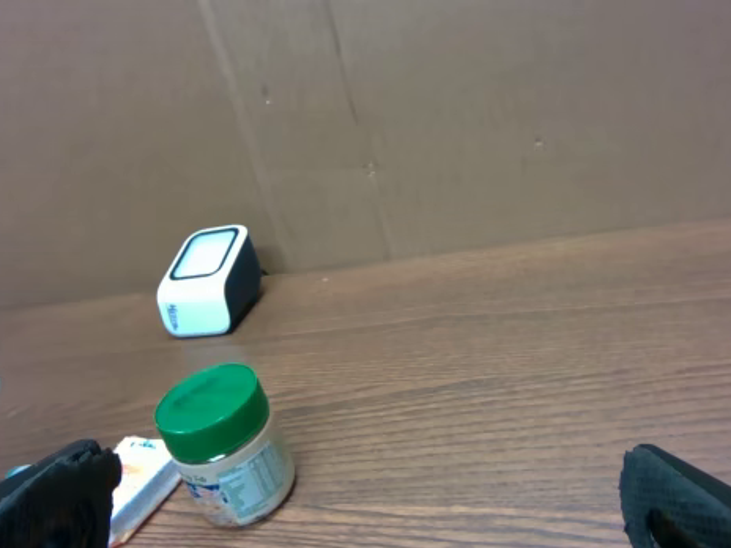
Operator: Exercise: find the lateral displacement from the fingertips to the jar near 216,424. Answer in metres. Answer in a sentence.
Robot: The horizontal offset in the image from the tool tip to the jar near 216,424 is 0.093 metres left.
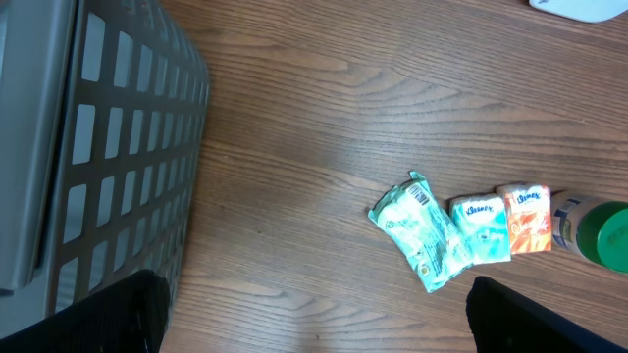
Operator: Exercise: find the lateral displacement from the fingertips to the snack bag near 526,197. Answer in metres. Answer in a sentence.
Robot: The horizontal offset in the image from the tool tip to the snack bag near 526,197 is 0.234 metres right.
